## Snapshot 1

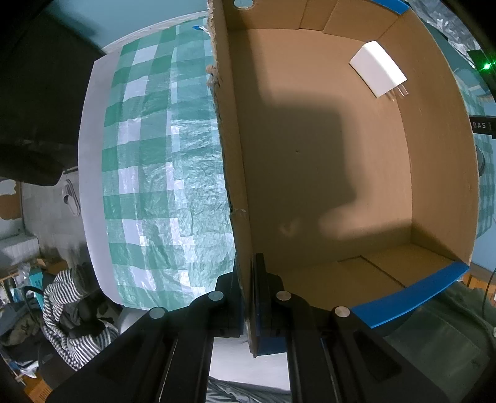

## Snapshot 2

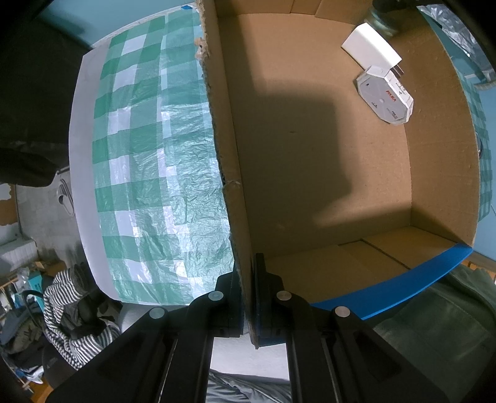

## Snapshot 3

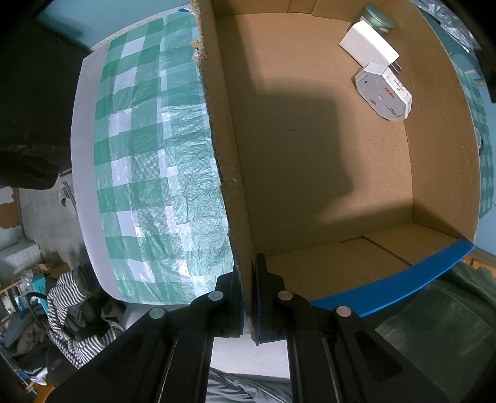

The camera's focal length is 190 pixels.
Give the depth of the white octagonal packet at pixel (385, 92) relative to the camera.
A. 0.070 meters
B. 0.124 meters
B
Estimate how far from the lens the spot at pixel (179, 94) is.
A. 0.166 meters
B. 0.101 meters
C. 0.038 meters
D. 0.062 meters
A
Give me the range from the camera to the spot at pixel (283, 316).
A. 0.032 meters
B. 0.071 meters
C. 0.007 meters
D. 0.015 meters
B
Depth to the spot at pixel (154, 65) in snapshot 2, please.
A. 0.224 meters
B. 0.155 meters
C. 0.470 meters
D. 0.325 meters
B
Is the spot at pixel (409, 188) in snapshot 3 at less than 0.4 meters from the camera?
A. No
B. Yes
B
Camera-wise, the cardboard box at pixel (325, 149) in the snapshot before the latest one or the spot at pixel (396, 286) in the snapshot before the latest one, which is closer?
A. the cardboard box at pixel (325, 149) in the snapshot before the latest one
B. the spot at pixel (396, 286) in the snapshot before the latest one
B
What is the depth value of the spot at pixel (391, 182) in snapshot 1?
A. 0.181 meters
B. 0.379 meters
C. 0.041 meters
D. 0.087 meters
A
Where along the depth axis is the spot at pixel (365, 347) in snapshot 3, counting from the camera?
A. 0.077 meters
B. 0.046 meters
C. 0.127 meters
B
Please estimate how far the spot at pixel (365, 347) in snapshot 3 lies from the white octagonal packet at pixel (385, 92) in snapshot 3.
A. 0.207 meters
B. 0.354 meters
A
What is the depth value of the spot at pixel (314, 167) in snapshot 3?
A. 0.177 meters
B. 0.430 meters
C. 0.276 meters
A
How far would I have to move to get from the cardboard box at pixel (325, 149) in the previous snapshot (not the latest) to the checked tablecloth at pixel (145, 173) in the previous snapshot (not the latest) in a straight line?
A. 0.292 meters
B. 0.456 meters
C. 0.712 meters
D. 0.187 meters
D
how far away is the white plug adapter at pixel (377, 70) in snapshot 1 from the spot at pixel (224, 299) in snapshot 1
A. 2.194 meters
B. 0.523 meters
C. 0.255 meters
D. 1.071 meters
C
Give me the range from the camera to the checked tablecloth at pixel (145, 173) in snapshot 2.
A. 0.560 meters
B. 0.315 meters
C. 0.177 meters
C
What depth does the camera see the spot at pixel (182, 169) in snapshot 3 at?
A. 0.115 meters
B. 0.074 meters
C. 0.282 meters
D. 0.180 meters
D
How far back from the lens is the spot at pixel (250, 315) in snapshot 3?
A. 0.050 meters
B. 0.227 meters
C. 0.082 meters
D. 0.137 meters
C
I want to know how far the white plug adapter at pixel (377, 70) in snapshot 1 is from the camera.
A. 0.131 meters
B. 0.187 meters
A
